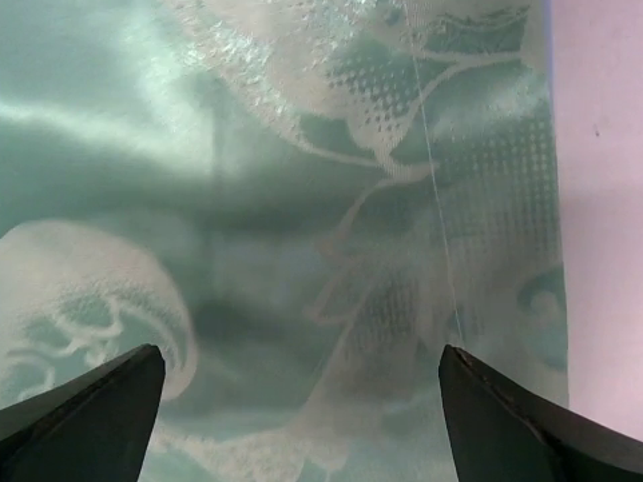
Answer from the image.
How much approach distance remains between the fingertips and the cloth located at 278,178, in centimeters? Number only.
3
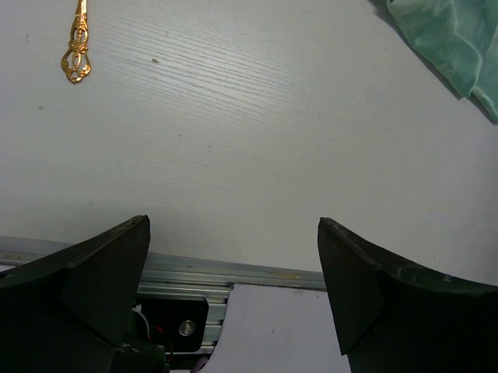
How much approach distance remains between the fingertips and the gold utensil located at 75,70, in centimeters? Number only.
19
